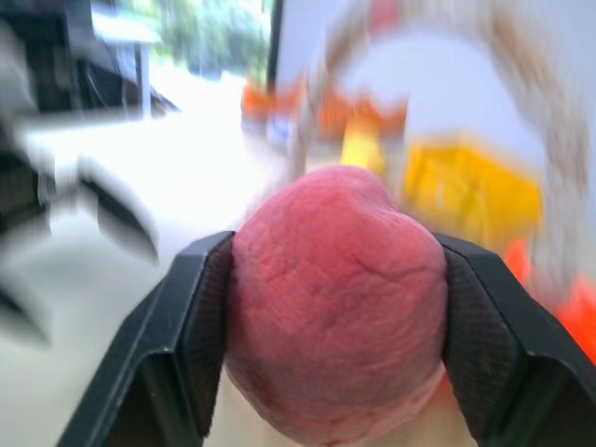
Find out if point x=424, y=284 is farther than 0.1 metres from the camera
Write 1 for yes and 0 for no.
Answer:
0
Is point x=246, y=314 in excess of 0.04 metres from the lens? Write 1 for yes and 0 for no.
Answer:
1
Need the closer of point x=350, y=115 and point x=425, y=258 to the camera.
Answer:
point x=425, y=258
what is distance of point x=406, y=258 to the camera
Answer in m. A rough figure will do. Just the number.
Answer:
0.07
